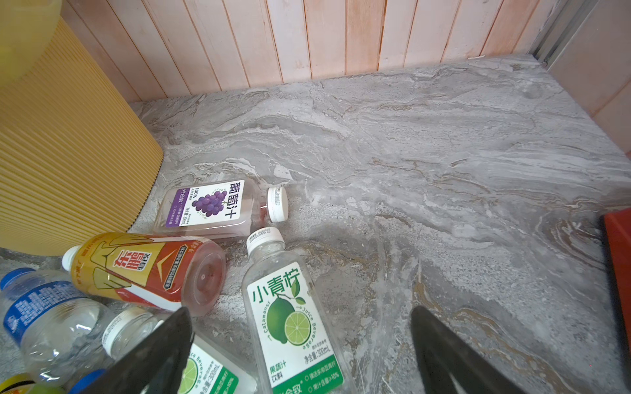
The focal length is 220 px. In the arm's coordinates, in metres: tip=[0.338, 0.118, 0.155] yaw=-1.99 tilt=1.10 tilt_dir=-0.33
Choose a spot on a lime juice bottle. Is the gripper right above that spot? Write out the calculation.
Lime juice bottle: pixel (301, 363)
Where the gripper would land: (321, 338)
Gap right in the picture ~ -0.015 m
Gap up in the picture ~ -0.015 m
Picture right, in the arm's axes = (cos(yaw), sin(yaw)) = (cos(-1.99), sin(-1.99)) = (-0.407, -0.913)
Picture up, in the arm's axes = (-sin(yaw), cos(yaw)) = (0.913, -0.407)
Move = gap right * picture right + gap up * picture up = -0.015 * (-0.407, -0.913) + (-0.015) * (0.913, -0.407) = (-0.008, 0.020) m
Target = tip + move = (0.338, 0.118) + (-0.008, 0.020) = (0.330, 0.138) m
Length of the move = sqrt((-0.008)**2 + 0.020**2) = 0.022 m
Lined up (within 0.02 m)? 0.022 >= 0.02, so no
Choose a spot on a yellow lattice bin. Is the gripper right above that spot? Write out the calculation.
Yellow lattice bin: pixel (82, 155)
Where the gripper would land: (321, 338)
Gap right in the picture ~ -0.257 m
Gap up in the picture ~ 0.170 m
Picture right, in the arm's axes = (cos(yaw), sin(yaw)) = (cos(-1.99), sin(-1.99)) = (-0.407, -0.913)
Picture up, in the arm's axes = (-sin(yaw), cos(yaw)) = (0.913, -0.407)
Move = gap right * picture right + gap up * picture up = -0.257 * (-0.407, -0.913) + 0.170 * (0.913, -0.407) = (0.260, 0.165) m
Target = tip + move = (0.338, 0.118) + (0.260, 0.165) = (0.598, 0.283) m
Length of the move = sqrt(0.260**2 + 0.165**2) = 0.308 m
Lined up (within 0.02 m)? 0.308 >= 0.02, so no
